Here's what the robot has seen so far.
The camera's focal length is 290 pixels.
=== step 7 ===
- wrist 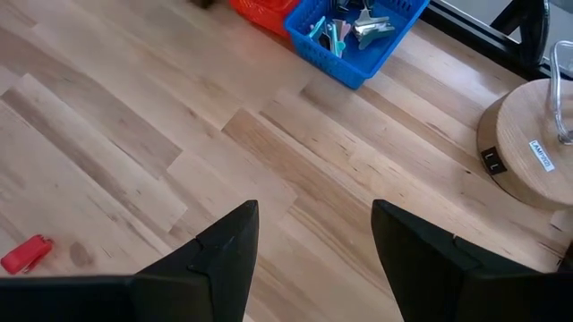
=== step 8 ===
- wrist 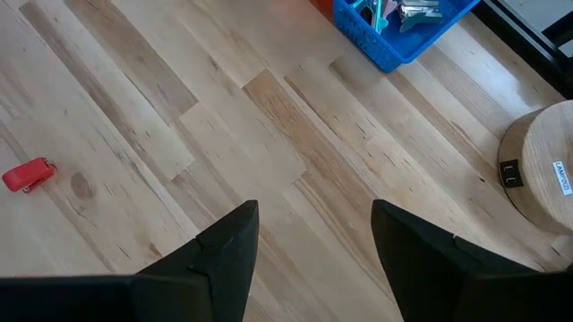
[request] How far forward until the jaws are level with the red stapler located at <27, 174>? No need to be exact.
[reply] 16 centimeters.
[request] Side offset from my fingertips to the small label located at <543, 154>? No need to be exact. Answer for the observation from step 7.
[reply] Right 25 centimeters.
